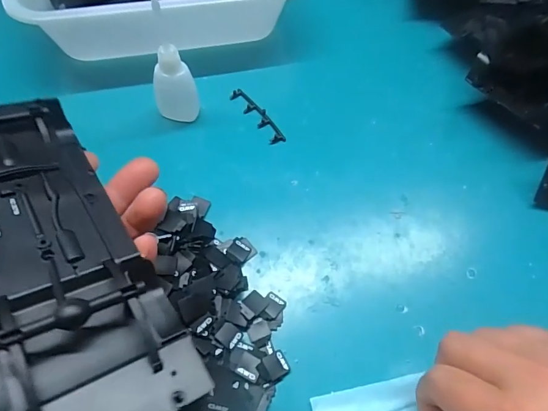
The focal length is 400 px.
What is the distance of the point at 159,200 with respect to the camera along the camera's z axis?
0.661 feet

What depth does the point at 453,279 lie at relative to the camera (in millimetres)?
282

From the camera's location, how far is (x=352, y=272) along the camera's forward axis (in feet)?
0.922

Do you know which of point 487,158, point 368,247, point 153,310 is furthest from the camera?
point 487,158

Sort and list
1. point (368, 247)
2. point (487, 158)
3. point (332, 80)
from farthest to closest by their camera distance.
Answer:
1. point (332, 80)
2. point (487, 158)
3. point (368, 247)

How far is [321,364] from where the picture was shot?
0.252m

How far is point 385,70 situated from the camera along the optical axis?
40.2cm

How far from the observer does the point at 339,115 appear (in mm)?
353

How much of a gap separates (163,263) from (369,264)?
0.140 metres

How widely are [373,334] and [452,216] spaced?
0.114 metres

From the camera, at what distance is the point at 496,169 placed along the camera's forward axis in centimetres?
32.5

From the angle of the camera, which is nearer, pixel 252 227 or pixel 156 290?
pixel 156 290

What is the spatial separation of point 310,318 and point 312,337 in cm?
1.2

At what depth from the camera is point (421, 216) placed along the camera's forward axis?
0.307m

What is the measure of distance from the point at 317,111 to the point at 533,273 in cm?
20.6

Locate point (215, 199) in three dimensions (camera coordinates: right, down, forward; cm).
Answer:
(-4.4, -0.4, 30.4)

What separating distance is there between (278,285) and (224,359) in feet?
0.199

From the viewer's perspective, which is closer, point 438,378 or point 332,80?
point 438,378

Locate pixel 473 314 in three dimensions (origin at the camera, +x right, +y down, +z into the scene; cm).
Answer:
(13.2, 7.3, 27.0)

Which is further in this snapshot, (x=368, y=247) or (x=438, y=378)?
(x=368, y=247)

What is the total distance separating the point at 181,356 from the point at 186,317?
0.082 meters

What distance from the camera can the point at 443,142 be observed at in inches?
13.39

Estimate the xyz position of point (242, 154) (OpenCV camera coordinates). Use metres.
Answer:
(-0.026, -0.042, 0.330)
